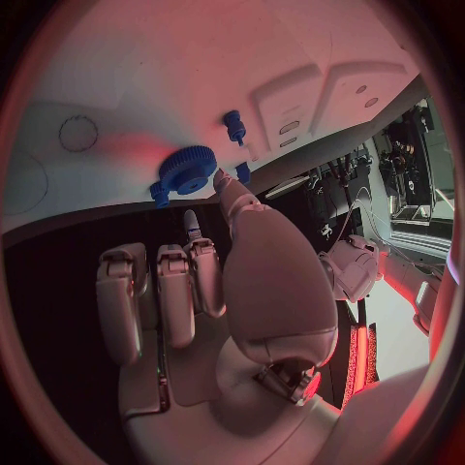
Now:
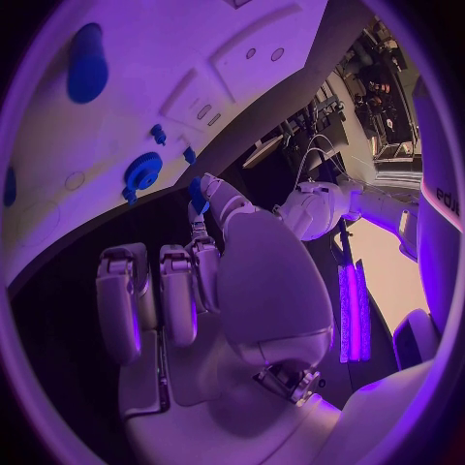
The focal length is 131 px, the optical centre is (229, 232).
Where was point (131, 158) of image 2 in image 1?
[180, 142]
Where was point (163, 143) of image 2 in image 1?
[239, 141]
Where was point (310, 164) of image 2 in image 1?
[332, 211]
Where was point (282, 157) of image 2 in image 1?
[303, 197]
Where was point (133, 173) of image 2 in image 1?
[174, 169]
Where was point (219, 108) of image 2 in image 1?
[300, 131]
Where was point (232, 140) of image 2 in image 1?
[277, 170]
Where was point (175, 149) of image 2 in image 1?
[234, 157]
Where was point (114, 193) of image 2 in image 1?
[139, 184]
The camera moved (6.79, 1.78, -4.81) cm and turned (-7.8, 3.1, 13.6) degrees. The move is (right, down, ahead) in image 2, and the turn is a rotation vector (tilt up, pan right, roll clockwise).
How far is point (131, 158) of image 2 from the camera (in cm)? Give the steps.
Match in image 1: (180, 142)
Lens distortion: too large to triangulate
Depth ≈ 13.0 cm
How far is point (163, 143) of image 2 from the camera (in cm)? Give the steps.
Match in image 1: (239, 141)
Lens distortion: too large to triangulate
Depth ≈ 13.2 cm
